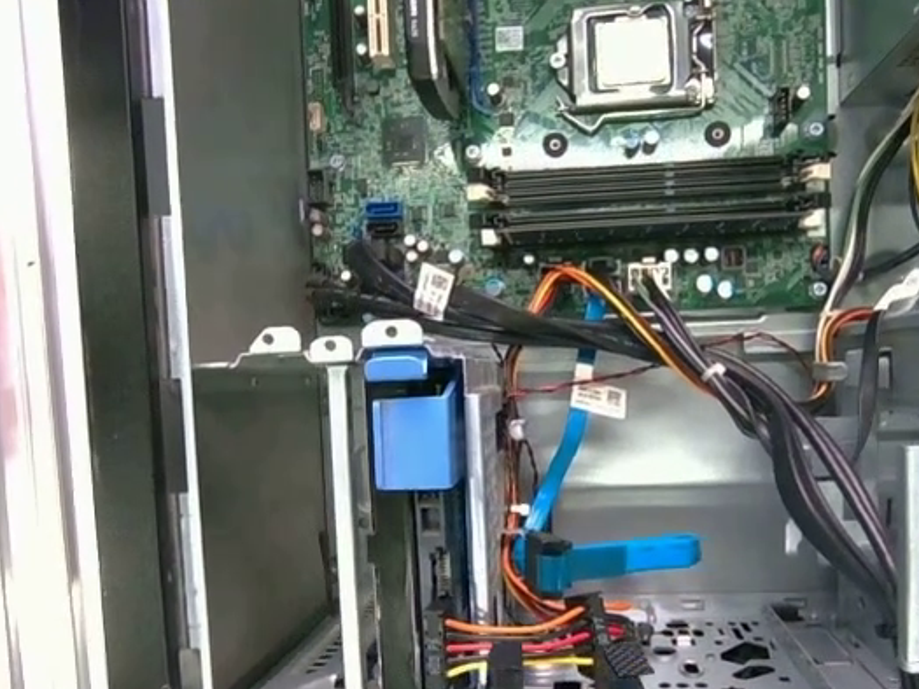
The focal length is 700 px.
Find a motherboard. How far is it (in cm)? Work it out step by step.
Pixel: (508, 130)
Opposite edges: (308, 146), (830, 146)
Apparent span = 830 - 308 = 522 px
Actual span ≈ 24.6 cm
Depth = focal length * actual span / apparent span = 700 * 24.6 / 522 = 33.0 cm
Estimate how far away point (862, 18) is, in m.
0.30
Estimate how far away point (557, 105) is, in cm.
32.6
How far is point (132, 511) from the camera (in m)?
0.19
